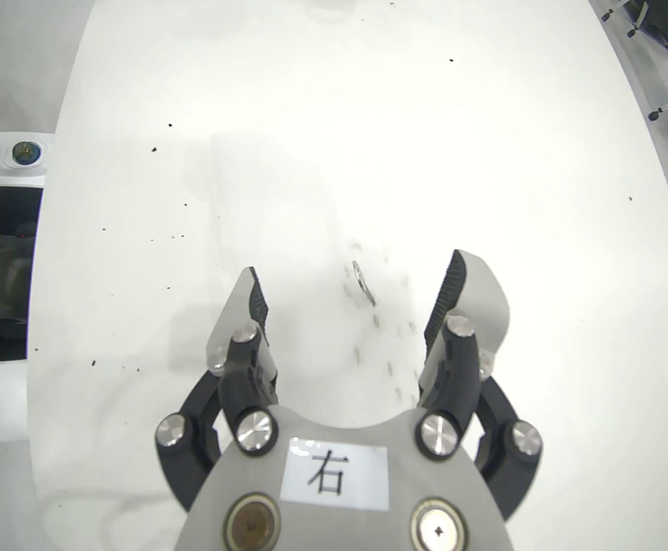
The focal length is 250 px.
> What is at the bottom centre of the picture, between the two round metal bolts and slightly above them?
A white label with a black character
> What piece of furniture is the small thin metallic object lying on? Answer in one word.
Table
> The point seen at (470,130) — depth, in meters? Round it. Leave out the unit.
0.20
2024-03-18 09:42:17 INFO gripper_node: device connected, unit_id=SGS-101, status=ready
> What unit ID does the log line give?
The unit ID in the log line is SGS-101.
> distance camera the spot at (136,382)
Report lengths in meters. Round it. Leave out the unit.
0.13
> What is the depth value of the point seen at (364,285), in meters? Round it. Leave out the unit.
0.16
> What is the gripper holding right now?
The gripper isn't holding anything; its jaws are open.
